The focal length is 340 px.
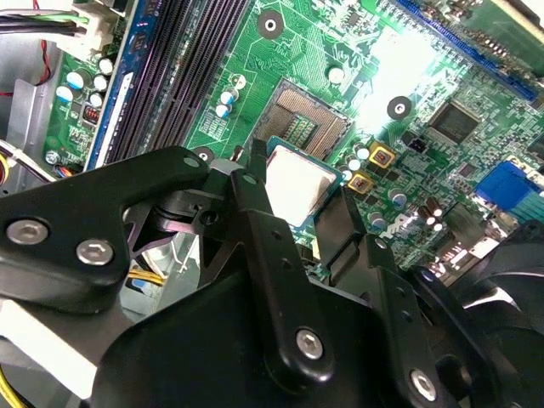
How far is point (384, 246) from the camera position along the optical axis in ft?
0.40

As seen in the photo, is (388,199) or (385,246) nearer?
(385,246)

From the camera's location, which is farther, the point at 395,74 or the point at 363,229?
the point at 395,74

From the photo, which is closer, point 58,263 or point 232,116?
point 58,263

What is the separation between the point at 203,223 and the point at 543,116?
0.18 meters

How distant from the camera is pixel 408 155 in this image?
0.603 feet

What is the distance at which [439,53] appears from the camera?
6.15 inches

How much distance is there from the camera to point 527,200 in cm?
16.3

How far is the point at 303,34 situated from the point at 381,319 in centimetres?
12.8

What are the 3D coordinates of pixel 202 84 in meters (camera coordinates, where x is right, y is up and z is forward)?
(-0.034, 0.058, 0.165)

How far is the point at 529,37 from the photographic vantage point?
92mm

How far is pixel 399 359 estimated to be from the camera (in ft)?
0.23

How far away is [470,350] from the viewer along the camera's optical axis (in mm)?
95

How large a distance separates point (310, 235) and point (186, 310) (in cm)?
15.4

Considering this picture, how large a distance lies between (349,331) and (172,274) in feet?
0.44

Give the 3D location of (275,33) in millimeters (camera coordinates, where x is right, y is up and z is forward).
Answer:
(2, 78, 154)

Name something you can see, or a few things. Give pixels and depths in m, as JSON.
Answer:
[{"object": "cpu", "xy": [297, 182], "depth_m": 0.151}]

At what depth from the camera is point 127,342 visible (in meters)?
0.06
